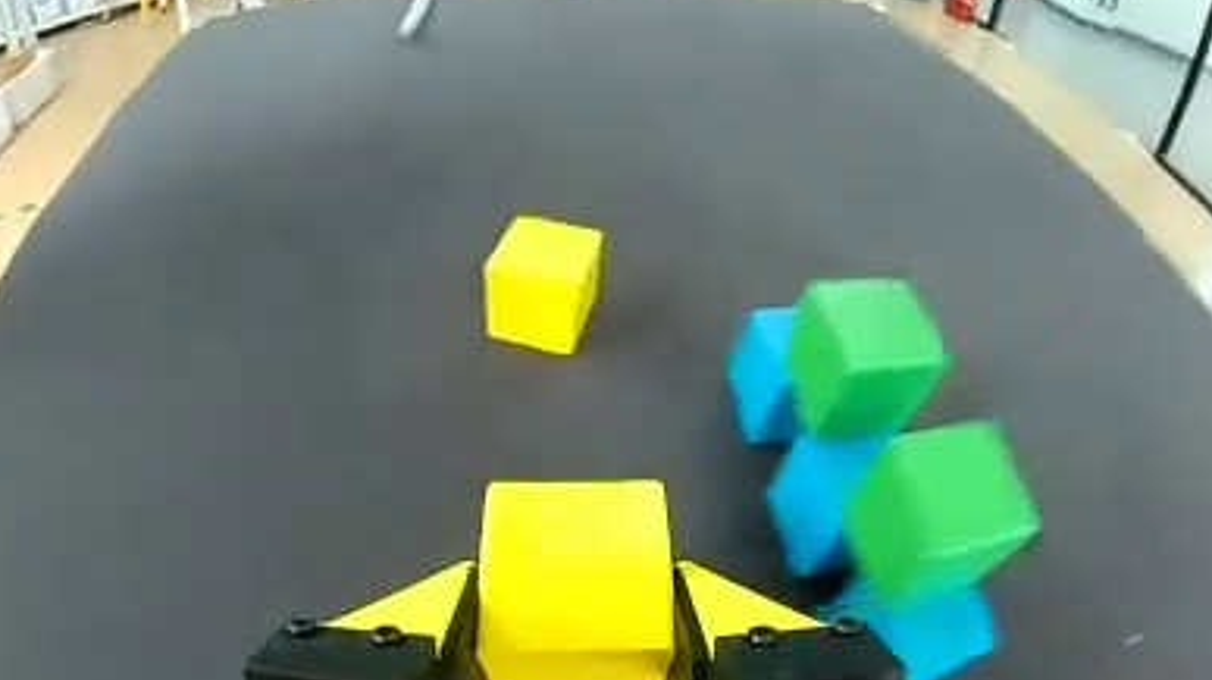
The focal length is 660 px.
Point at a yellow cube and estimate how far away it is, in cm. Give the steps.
Pixel: (540, 277)
Edges: (528, 345), (553, 219)
Apparent size = √((553 − 528)² + (345 − 219)²) = 128 px
Actual size ≈ 4.3 cm
Depth = focal length × actual size / apparent size = 660 × 4.3 / 128 = 22.2 cm
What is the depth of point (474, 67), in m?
0.390
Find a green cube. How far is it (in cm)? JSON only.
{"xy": [869, 355], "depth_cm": 14.7}
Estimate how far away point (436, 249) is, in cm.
25.7
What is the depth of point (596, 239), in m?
0.218
